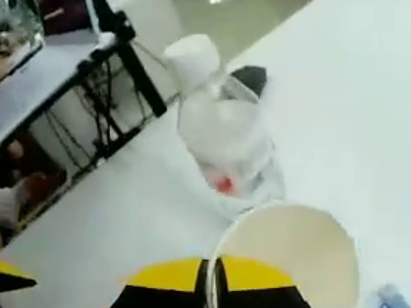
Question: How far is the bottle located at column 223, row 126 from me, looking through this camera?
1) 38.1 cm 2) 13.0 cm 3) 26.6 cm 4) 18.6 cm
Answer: 4

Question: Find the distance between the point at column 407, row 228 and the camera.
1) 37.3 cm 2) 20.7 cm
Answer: 2

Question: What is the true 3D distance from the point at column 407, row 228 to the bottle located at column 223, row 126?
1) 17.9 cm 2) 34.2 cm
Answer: 1

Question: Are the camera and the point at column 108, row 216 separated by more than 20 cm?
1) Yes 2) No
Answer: 1

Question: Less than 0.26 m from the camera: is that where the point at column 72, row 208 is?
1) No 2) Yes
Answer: 1

